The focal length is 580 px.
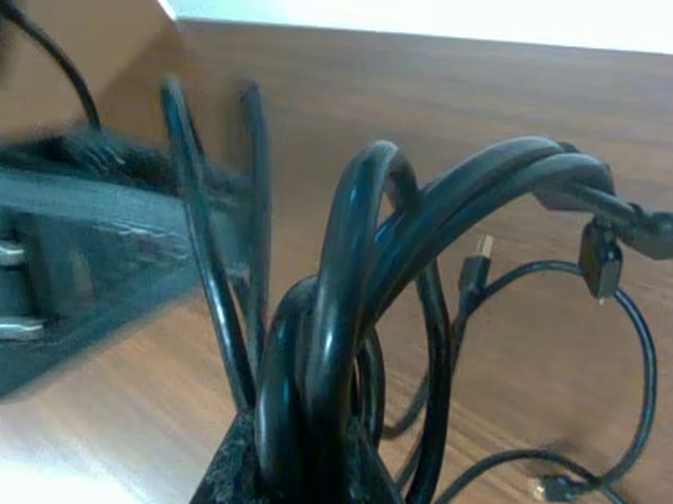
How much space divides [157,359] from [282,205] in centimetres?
20.6

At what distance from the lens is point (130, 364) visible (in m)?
0.582

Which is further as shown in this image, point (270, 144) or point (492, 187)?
point (270, 144)

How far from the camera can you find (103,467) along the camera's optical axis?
52.3 centimetres

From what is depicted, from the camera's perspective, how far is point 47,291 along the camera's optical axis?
15.0 cm

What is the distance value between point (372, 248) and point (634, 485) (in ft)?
1.153

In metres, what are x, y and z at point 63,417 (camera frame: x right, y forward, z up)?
(-0.275, 0.578, -0.166)

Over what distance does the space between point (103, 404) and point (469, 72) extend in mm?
514

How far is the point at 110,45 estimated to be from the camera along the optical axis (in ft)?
3.173

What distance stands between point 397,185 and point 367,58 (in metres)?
0.673

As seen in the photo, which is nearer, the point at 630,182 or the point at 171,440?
the point at 630,182

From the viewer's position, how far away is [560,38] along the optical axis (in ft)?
1.960

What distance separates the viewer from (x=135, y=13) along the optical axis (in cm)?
98.1

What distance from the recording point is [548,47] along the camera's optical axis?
1.996ft

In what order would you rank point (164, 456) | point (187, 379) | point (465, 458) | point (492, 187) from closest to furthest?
point (492, 187), point (465, 458), point (164, 456), point (187, 379)

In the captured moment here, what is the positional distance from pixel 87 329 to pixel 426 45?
2.066 ft

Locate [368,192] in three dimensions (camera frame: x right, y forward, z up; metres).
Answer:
(0.005, 0.090, 0.009)

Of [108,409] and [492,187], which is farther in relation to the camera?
[108,409]

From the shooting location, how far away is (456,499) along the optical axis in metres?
0.393

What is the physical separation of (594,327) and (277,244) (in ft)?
1.012

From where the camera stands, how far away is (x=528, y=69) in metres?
0.603

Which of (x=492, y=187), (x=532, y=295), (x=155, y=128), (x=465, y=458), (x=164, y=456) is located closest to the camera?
(x=492, y=187)

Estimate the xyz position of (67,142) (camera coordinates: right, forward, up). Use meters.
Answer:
(-0.095, 0.200, 0.039)
